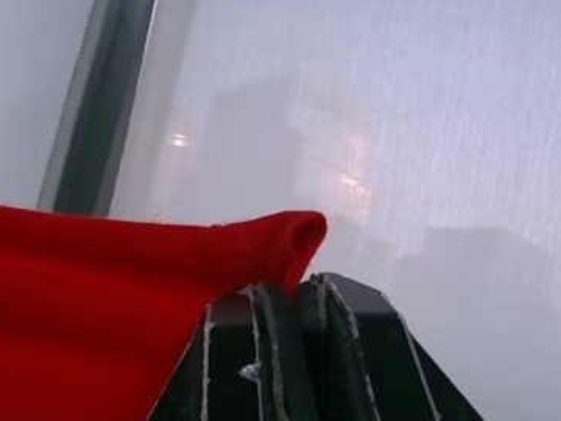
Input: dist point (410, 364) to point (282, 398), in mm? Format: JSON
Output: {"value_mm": 16}
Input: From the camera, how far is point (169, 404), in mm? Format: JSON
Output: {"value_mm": 68}
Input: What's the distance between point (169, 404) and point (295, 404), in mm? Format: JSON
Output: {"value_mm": 14}
